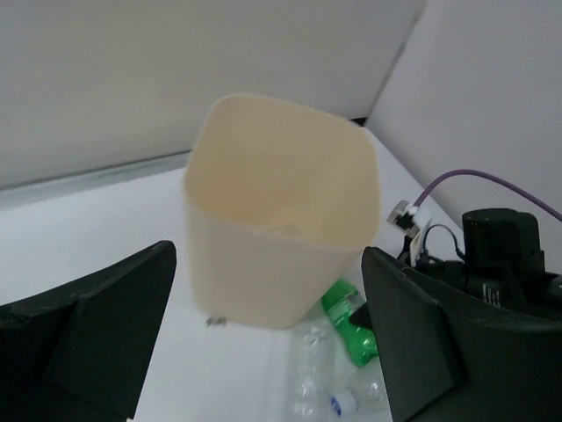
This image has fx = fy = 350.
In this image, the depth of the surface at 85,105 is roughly 53.4 cm.
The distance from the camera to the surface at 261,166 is 51.6 cm.
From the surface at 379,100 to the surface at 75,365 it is 91.7 cm.
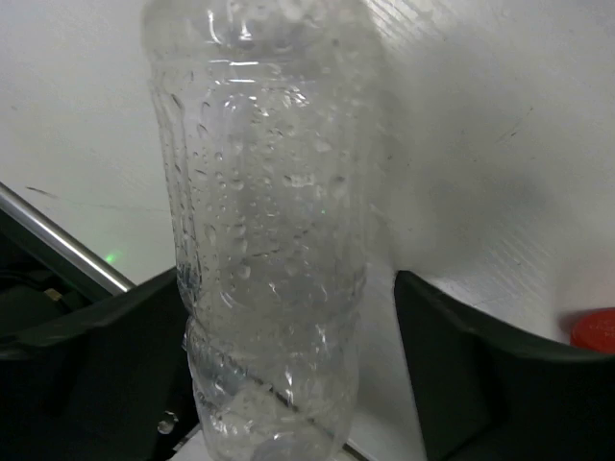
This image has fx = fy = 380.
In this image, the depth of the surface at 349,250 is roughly 14.5 cm.
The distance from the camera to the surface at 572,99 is 11.8 cm.
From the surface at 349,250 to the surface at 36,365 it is 10.3 cm.
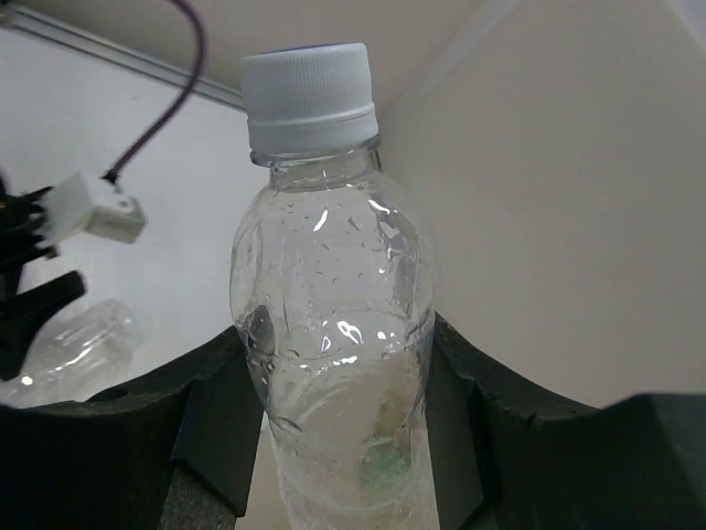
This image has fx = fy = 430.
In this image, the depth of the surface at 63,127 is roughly 54.6 cm.
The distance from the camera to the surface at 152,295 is 52.4 cm.
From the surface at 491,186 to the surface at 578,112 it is 17.2 cm.
